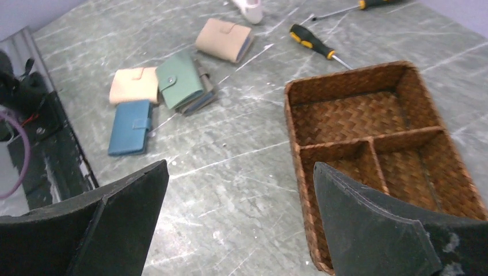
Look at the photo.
Along the gripper's pointing direction, would the sage-green card holder at [180, 86] lie beyond a 8.3 inches advance? Write 1 for yes and 0 for no.
1
Work out how far the gripper fingertips are from the snapped-shut card holder at [224, 39]. Use inches.
16.6 inches.
How far away from the viewer does the woven basket at [365, 123] sit? Use inches.
16.2 inches.
Which way should the end effector shift to line up with the woven basket at [365, 123], left or right?
Right.
Work out how far left or right the sage-green card holder at [180, 86] is from the claw. Use inches.
Left by 4.8 inches.
